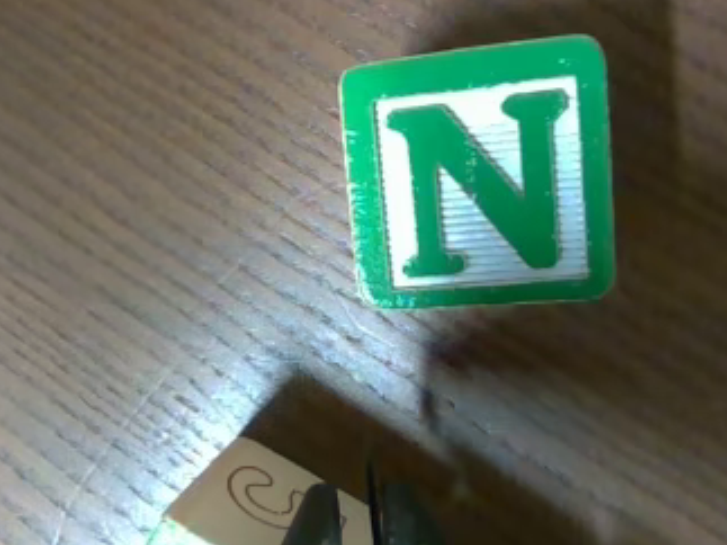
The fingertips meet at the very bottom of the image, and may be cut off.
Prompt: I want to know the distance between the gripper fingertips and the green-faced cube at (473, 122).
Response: 0.055 m.

